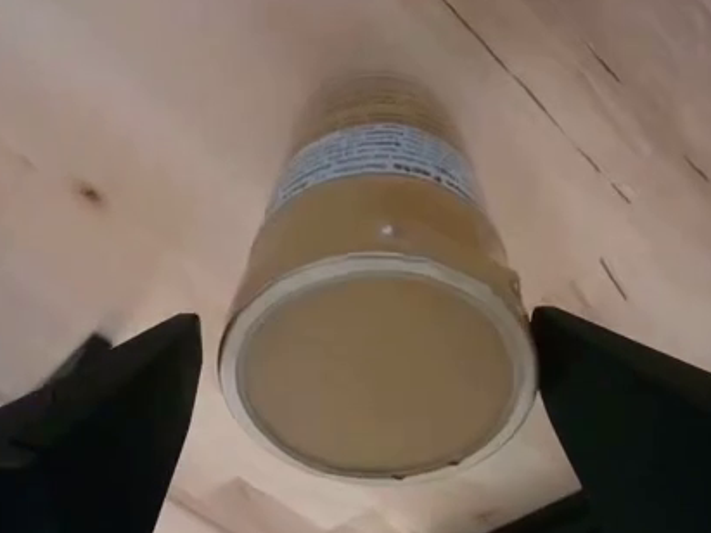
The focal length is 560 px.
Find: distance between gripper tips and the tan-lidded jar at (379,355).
Around 0.4 centimetres

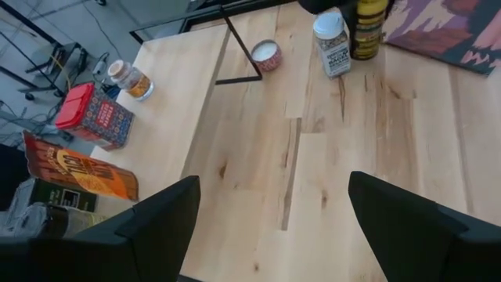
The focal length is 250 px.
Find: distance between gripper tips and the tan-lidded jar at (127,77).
Around 35.7 centimetres

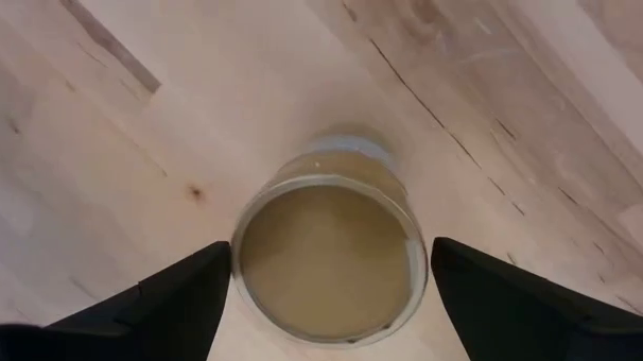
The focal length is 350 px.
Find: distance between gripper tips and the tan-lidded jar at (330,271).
Around 0.6 centimetres

